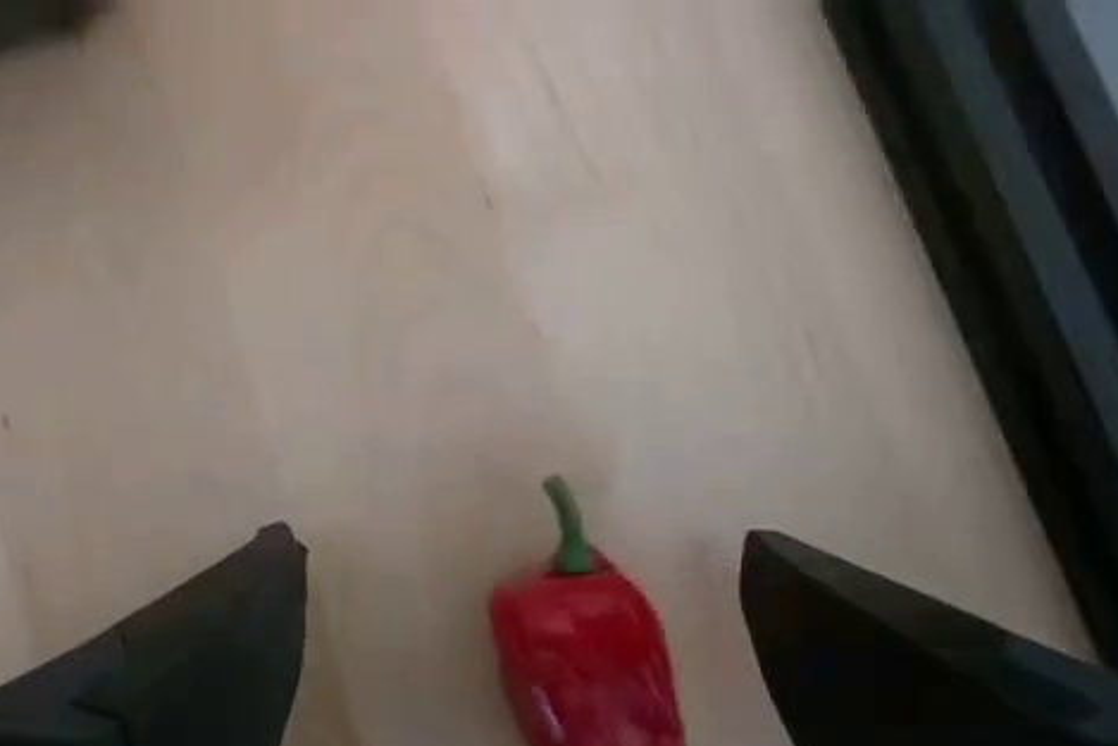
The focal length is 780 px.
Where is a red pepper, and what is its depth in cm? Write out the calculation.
Position in the image: (580, 635)
Opposite edges: (503, 676), (659, 623)
Size in the image = sqrt((659 - 503)^2 + (676 - 623)^2) = 165 px
Physical size: about 2.2 cm
Depth = focal length * physical size / size in the image = 780 * 2.2 / 165 = 10.4 cm
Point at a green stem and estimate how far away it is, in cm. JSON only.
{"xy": [575, 556], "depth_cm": 11.4}
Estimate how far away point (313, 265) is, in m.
0.127
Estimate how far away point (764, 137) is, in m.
0.125
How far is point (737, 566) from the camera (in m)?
0.118
